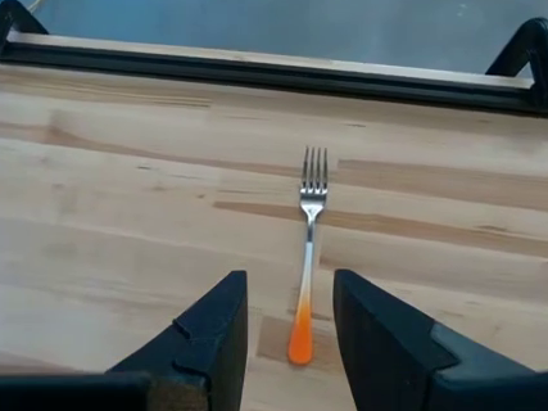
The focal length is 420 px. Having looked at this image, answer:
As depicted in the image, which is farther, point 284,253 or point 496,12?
point 496,12

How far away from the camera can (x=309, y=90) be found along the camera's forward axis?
457 mm

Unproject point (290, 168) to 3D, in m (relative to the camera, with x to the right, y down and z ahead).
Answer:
(0.017, -0.038, 0.434)

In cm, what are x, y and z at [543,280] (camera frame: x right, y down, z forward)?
(24.5, 6.9, 38.8)

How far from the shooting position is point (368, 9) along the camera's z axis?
60.53 inches

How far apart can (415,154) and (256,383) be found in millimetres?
272

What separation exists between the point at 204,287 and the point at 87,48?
0.313m

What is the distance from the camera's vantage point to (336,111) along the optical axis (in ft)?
1.473

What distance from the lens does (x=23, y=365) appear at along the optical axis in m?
0.393

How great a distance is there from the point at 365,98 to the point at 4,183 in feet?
1.343

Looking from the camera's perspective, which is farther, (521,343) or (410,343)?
(521,343)

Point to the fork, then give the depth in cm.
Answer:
(313, 194), 42.1 cm

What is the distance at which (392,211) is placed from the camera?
41.5cm

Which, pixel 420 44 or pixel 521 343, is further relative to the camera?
pixel 420 44

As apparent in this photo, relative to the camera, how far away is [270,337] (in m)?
0.388

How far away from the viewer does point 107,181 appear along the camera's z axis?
444 mm

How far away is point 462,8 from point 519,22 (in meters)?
0.191

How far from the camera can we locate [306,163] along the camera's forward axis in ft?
1.424
